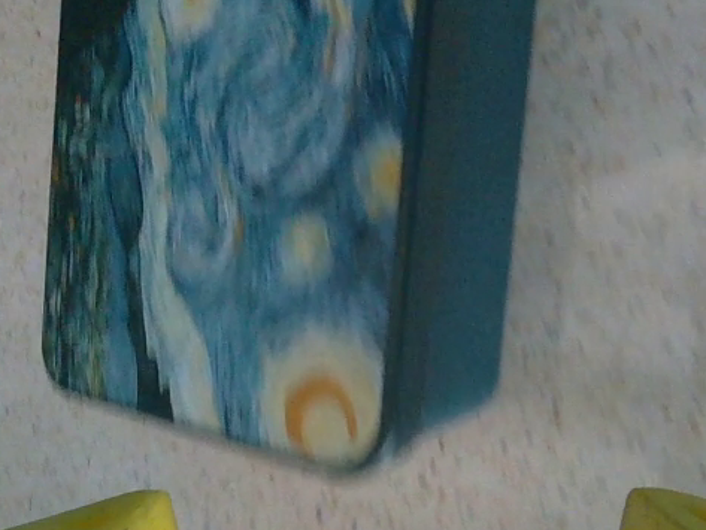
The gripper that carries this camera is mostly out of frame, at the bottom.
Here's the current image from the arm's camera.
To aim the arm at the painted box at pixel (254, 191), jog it 3.4 cm left and 3.4 cm up.
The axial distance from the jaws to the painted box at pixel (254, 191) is 6.8 cm.
